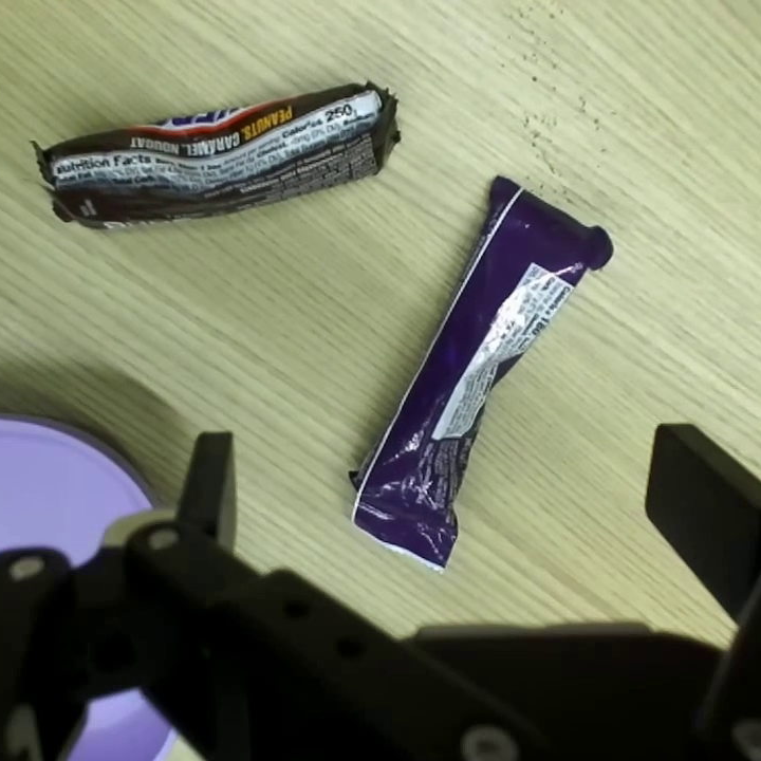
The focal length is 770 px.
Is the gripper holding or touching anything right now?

No, the gripper is open and doesn't appear to be holding anything.

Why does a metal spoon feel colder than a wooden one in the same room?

Metal conducts heat away from your hand faster than wood does, so it feels colder even at the same temperature.

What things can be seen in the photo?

There are two wrapped snack bars, one brown and one purple, a round light purple object, and parts of a black gripper, all over a light wood-grain surface.

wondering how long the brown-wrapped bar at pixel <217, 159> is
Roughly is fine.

12cm

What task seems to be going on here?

The gripper seems to be reaching to pick up a wrapped bar, perhaps to move it somewhere else, though the goal isn't certain.

